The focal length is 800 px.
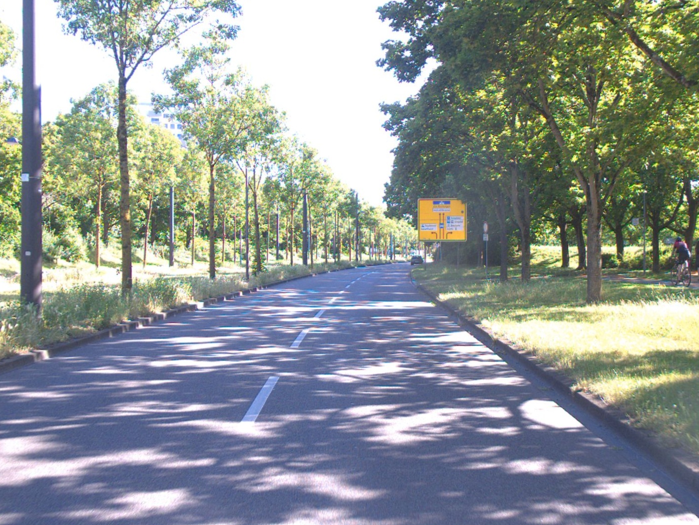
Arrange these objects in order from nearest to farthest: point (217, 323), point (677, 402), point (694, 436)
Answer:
point (694, 436) → point (677, 402) → point (217, 323)

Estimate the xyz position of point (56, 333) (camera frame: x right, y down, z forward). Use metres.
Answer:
(-4.46, 1.03, 12.28)

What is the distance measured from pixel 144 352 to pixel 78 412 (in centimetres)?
445

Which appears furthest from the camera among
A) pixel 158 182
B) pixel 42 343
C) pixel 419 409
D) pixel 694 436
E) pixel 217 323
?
pixel 158 182

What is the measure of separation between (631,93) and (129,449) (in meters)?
15.7

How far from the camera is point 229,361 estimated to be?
11119 mm

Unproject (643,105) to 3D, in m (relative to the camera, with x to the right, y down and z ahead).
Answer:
(5.50, -2.79, 14.95)

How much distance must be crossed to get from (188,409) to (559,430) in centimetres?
351

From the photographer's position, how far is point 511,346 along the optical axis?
40.0ft

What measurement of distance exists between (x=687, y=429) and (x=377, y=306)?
57.0ft

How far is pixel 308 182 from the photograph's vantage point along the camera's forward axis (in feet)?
171

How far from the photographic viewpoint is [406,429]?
23.1 feet

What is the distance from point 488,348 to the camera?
12875 millimetres

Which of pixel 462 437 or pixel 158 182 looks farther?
pixel 158 182

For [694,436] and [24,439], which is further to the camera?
[24,439]

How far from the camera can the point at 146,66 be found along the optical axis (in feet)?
56.0

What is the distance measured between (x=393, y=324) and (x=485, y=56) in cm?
573

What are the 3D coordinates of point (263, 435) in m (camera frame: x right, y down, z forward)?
(-0.73, 1.38, 6.80)

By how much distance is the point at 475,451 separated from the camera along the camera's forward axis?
636 cm

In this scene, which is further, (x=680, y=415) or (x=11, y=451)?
(x=680, y=415)

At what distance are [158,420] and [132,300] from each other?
9929 millimetres

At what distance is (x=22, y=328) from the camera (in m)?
11.1

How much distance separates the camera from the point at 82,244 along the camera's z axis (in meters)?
70.9
